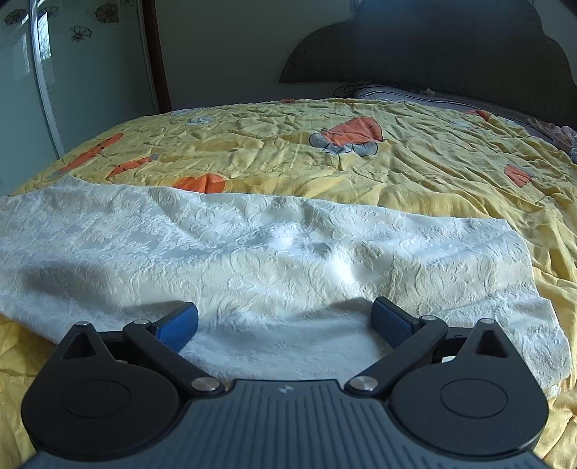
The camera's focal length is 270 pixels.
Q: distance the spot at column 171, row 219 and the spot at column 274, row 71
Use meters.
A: They're about 1.327 meters apart.
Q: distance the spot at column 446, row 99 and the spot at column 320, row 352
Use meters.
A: They're about 1.185 meters apart.
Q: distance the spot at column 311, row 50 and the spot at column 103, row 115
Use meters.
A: They're about 1.081 meters apart.
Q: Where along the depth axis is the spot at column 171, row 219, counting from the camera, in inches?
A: Estimated at 8.8 inches.
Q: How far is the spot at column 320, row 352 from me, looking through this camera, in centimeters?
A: Depth: 12.1 centimeters.
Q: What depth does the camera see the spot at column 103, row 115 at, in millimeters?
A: 999 millimeters, roughly.
